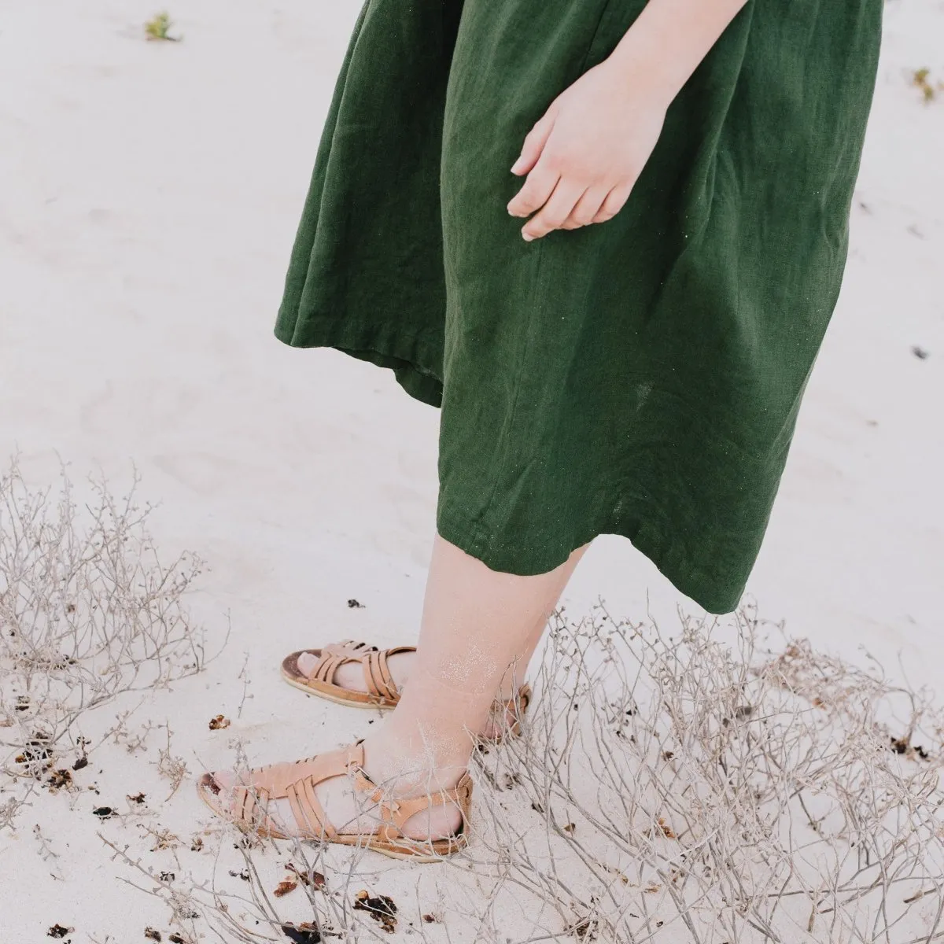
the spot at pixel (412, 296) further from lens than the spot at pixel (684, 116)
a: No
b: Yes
b
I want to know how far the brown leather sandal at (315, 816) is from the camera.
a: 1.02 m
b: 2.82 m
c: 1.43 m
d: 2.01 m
c
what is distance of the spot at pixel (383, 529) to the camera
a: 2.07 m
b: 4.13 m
a
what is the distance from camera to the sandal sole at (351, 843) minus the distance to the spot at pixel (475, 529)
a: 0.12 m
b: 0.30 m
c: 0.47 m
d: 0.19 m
d
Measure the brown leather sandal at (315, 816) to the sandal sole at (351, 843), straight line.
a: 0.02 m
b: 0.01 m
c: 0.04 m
c
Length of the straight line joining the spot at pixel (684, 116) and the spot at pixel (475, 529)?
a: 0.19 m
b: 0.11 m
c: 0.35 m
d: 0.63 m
c
